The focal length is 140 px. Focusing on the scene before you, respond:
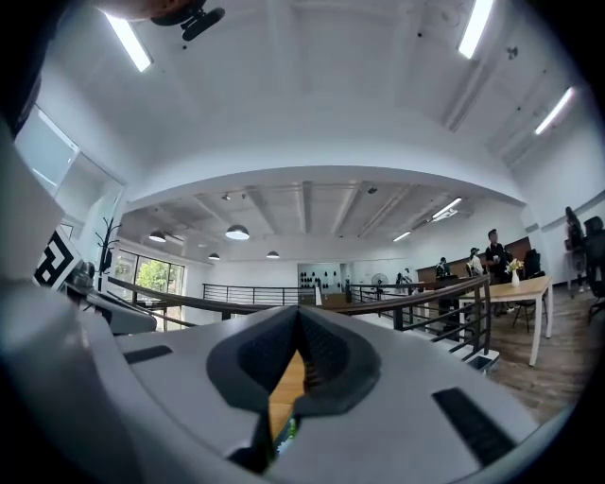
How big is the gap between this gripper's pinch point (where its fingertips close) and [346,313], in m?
1.009

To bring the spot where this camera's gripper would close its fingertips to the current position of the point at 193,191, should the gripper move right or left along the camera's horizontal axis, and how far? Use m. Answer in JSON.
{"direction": "left", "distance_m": 1.376}

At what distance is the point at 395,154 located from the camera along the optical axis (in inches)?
50.62

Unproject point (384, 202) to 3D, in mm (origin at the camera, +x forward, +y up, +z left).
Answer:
(4456, 1225, -2866)

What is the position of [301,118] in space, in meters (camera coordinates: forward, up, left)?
(1.541, 1.554, -0.002)

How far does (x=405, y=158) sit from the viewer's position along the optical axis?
4.152 ft

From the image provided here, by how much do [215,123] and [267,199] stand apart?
3.087 metres

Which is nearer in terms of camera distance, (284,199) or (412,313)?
(412,313)

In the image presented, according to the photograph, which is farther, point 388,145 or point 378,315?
point 378,315

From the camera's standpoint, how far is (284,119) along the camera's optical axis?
156.0 centimetres

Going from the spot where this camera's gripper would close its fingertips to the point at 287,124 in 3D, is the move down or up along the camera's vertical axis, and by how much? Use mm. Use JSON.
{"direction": "up", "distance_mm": 1486}

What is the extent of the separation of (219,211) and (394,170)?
215.54 inches

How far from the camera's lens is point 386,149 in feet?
4.309

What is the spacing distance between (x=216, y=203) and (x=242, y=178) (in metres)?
3.819

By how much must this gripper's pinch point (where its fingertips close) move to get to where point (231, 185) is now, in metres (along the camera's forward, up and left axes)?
(1.424, 0.670, 0.812)

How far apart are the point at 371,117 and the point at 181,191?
2.742 meters

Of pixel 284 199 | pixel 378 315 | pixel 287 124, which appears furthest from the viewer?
pixel 284 199

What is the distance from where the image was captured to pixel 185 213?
467.0 centimetres

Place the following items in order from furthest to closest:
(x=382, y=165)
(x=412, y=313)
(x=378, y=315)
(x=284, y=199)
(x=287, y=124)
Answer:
(x=284, y=199)
(x=378, y=315)
(x=412, y=313)
(x=287, y=124)
(x=382, y=165)

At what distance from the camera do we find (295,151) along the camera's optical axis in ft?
4.437

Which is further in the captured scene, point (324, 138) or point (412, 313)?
point (412, 313)

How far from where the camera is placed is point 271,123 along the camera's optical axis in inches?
61.06

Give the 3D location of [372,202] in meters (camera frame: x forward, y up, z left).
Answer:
(4.514, 1.213, -2.452)

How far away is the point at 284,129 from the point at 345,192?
3.203 metres

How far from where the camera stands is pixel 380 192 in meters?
3.942

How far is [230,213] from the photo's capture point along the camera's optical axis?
16.798 feet

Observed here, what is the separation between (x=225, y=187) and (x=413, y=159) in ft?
7.296
